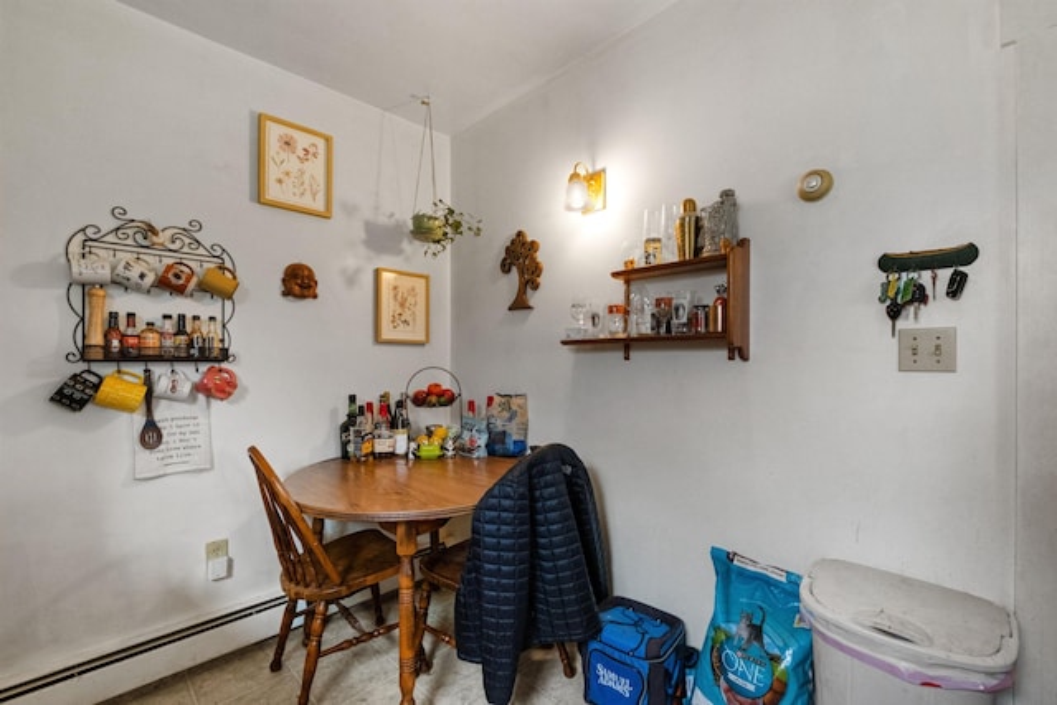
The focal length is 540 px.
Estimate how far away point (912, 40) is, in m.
1.347
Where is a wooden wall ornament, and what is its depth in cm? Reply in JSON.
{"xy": [524, 268], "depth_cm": 224.1}
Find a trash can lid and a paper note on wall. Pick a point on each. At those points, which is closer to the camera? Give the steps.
Trash can lid: at (909, 618), depth ~ 118.2 cm
Paper note on wall: at (175, 440), depth ~ 182.6 cm
Compare the depths: 118.2 < 182.6
Closer: trash can lid
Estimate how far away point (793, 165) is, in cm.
152.7
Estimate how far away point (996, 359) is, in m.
1.247
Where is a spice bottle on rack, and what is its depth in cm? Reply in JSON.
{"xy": [94, 324], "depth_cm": 165.7}
